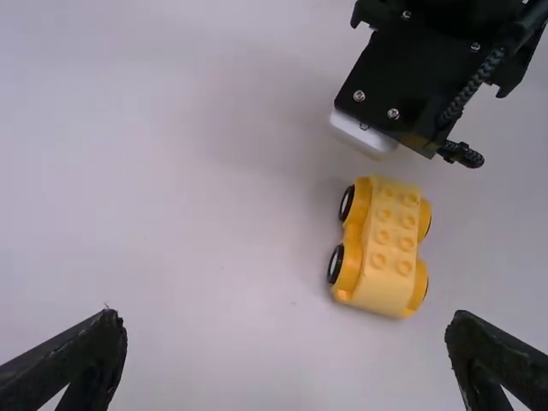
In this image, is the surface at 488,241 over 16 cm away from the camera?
Yes
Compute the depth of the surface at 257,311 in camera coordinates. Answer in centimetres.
22.0 cm
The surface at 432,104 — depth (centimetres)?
17.0 cm
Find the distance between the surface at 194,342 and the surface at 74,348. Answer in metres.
0.144 m
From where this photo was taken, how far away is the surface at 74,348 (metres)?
0.073 m
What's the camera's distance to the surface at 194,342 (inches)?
8.2 in
